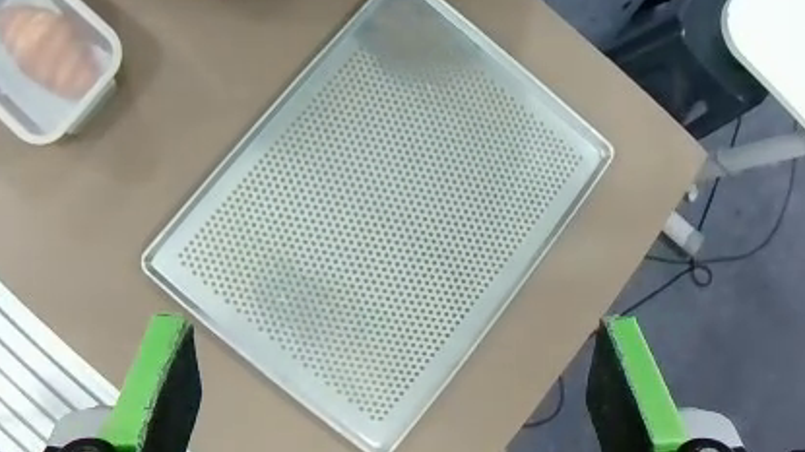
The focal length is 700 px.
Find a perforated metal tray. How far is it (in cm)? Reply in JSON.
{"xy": [379, 218], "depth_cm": 68.8}
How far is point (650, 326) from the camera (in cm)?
164.3
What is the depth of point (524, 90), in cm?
73.4
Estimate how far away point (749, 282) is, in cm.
169.8
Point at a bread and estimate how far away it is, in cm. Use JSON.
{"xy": [43, 39], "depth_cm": 62.2}
